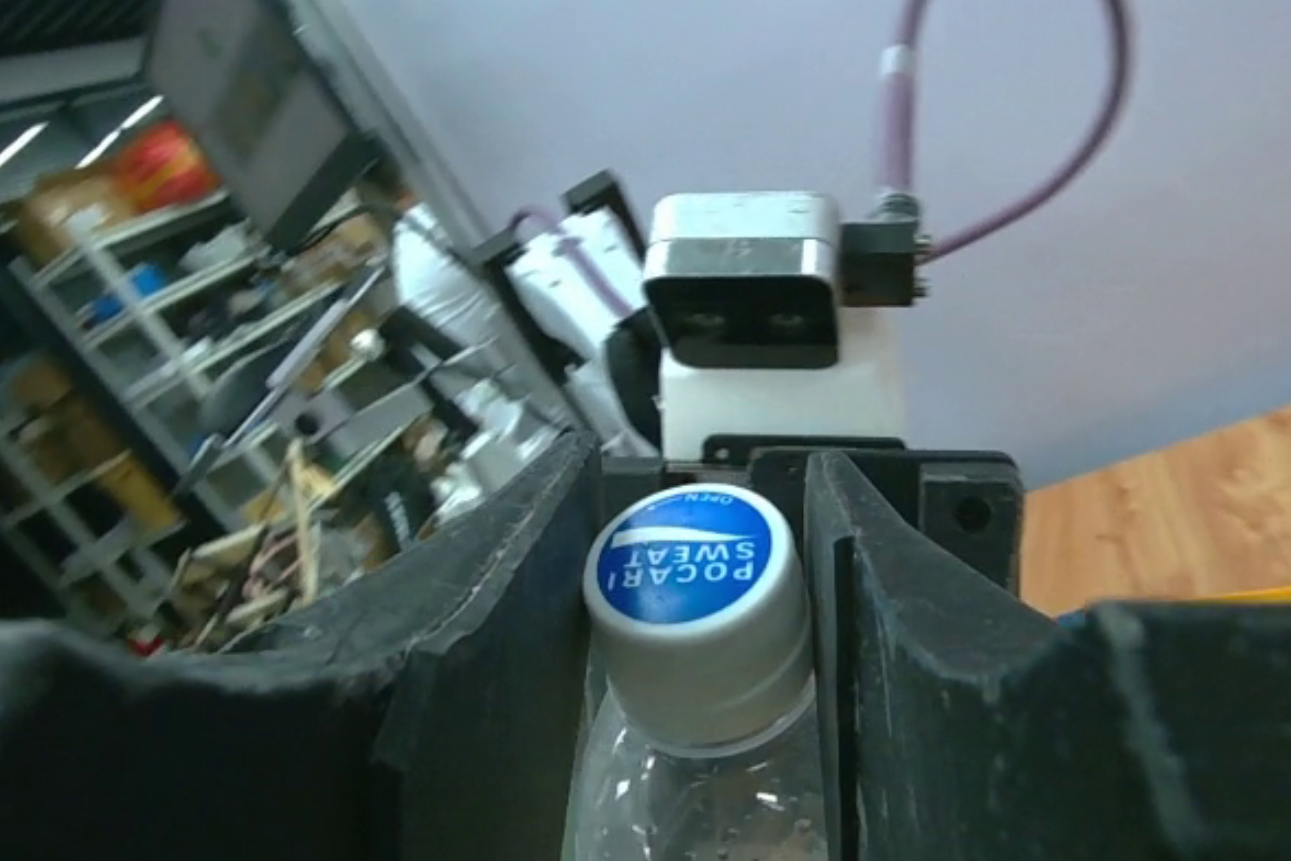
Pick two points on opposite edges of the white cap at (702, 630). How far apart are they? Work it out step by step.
True size: about 3.4 cm
Endpoints: (672, 488), (726, 741)
Size in pixels = sqrt((726 - 672)^2 + (741 - 488)^2) = 259 px
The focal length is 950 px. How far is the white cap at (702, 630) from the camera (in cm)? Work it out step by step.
Distance from the camera = focal length * true size / size in pixels = 950 * 3.4 / 259 = 12.5 cm
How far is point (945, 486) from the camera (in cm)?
19.7
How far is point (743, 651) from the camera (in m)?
0.12
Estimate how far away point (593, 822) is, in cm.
13.4
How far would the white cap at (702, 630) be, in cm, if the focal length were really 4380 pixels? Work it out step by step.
Distance from the camera = focal length * true size / size in pixels = 4380 * 3.4 / 259 = 57.5 cm
